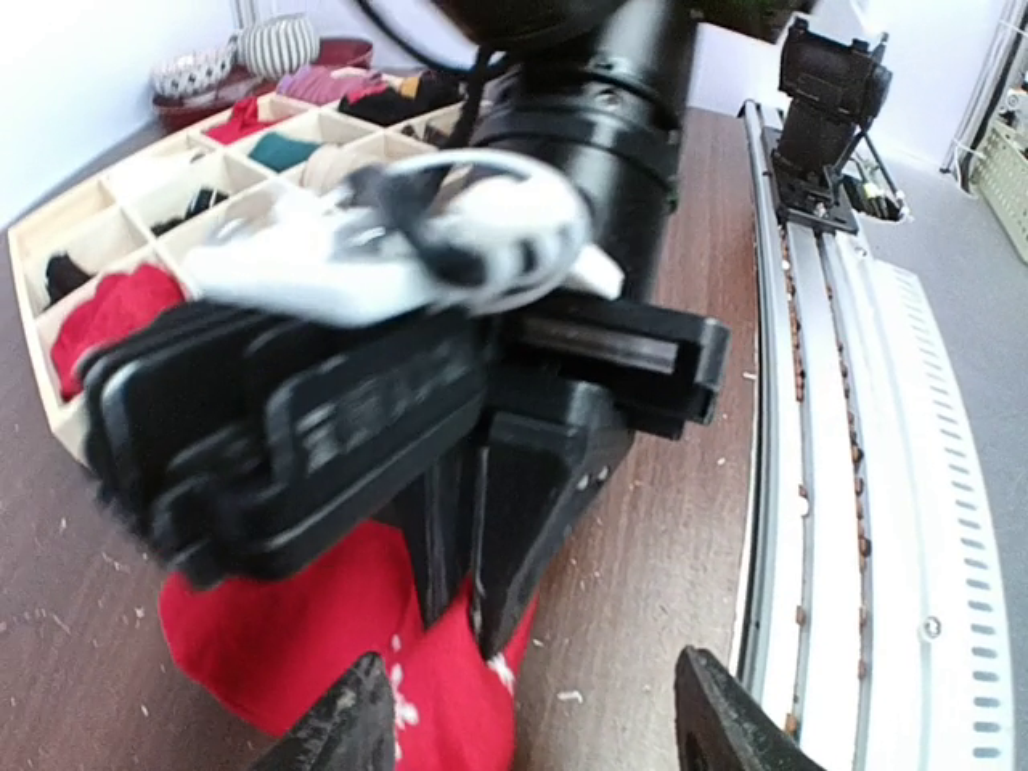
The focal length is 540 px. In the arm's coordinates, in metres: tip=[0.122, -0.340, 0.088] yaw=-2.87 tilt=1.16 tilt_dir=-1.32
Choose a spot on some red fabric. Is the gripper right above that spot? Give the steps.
Red fabric: at (269, 646)
Going straight down, the gripper lands at: (523, 727)
Gap right in the image ≈ -0.086 m
Gap up in the image ≈ 0.017 m
Image right, in the arm's axes = (cos(yaw), sin(yaw)) = (cos(-2.87), sin(-2.87)) = (-0.963, -0.268)
Image up, in the arm's axes = (-sin(yaw), cos(yaw)) = (0.268, -0.963)
Move = gap right × image right + gap up × image up = -0.086 × (-0.963, -0.268) + 0.017 × (0.268, -0.963) = (0.087, 0.007) m
Goal = tip + move = (0.122, -0.340) + (0.087, 0.007) = (0.209, -0.333) m
Length of the move = √(0.087² + 0.007²) = 0.087 m
Lined up (within 0.02 m)? 0.087 ≥ 0.02, so no
